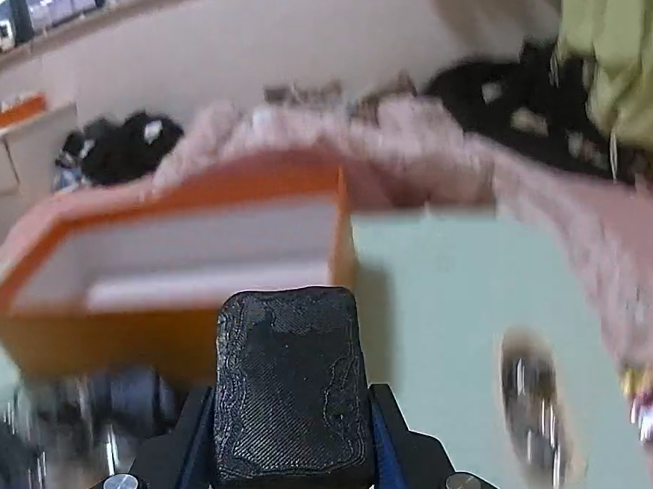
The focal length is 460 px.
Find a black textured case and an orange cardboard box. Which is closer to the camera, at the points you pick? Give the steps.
Black textured case: at (290, 403), depth ≈ 10.6 cm
Orange cardboard box: at (132, 285), depth ≈ 36.9 cm
Compare the depths: 10.6 < 36.9
Closer to the camera: black textured case
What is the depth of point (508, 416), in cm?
20.2
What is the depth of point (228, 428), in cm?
10.3
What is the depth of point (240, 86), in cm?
139.6
